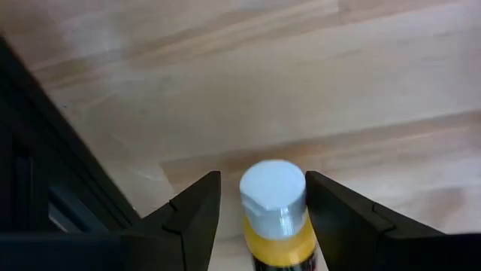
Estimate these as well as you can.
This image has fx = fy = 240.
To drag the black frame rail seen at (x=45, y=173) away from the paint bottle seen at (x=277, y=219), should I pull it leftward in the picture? yes
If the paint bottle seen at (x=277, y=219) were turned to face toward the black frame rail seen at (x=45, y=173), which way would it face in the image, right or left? left
